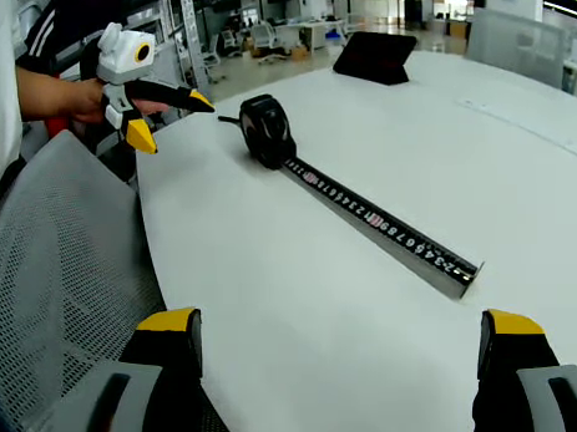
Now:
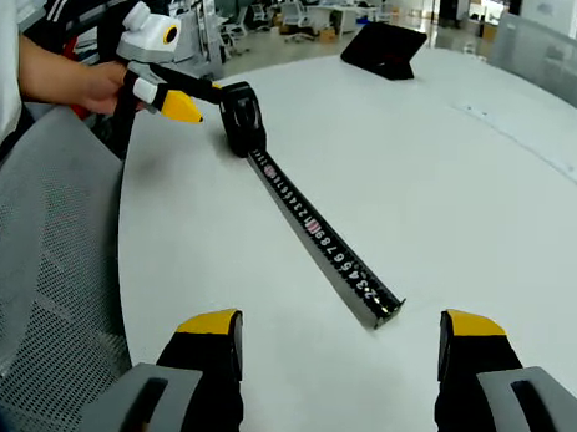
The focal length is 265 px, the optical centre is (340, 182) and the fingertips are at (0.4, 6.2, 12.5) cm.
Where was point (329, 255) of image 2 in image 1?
[401, 242]
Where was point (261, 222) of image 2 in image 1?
[311, 223]
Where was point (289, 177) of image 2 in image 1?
[334, 179]
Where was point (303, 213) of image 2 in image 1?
[360, 210]
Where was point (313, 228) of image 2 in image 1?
[376, 221]
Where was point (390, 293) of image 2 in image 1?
[467, 262]
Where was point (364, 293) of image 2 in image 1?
[444, 267]
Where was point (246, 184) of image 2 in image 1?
[285, 192]
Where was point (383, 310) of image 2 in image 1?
[465, 279]
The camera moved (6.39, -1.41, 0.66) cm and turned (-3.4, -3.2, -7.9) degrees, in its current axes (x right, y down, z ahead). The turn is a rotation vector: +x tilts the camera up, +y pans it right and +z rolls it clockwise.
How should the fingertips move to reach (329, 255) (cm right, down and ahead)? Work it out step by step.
Match in image 1: (401, 242)
Lens distortion: small
With the camera's turn undone = (401, 242) rotated by (3.4, 3.2, 7.9) degrees = (408, 235)
Parallax in x = 408 − 329 = 79 px
Pixels from centre = 408 − 340 = 68 px
Depth = (focal length × move right − pixels from centre × move ahead) ÷ parallax = (265 × 6.39 − 68 × 0.66) ÷ 79 = (1693.35 − 44.88) ÷ 79 = 1648.47 ÷ 79 = 20.9 cm
Right of the camera ≈ -0.9 cm
Down from the camera ≈ 6.0 cm
From the fingertips = (right, down, depth) − fingertips = (-0.9, 6.0, 20.9) − (0.4, 6.2, 12.5) = (-1.3, -0.2, 8.4) cm
Between the fingers? no
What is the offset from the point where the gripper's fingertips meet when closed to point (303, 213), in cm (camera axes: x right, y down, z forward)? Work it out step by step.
Match in image 1: (360, 210)
Lens distortion: small
With the camera's turn undone = (360, 210) rotated by (3.4, 3.2, 7.9) degrees = (372, 198)
Parallax in x = 372 − 303 = 69 px
Pixels from centre = 372 − 340 = 32 px
Depth = (focal length × move right − pixels from centre × move ahead) ÷ parallax = (265 × 6.39 − 32 × 0.66) ÷ 69 = (1693.35 − 21.12) ÷ 69 = 1672.23 ÷ 69 = 24.2 cm
Right of the camera = (x − centre x) × depth ÷ focal length = (303 − 340) × 24.2 ÷ 265 = -3.4 cm
Down from the camera = (y − centre y) × depth ÷ focal length = (213 − 182) × 24.2 ÷ 265 = 2.8 cm
From the fingertips = (right, down, depth) − fingertips = (-3.4, 2.8, 24.2) − (0.4, 6.2, 12.5) = (-3.8, -3.4, 11.7) cm
Between the fingers? no
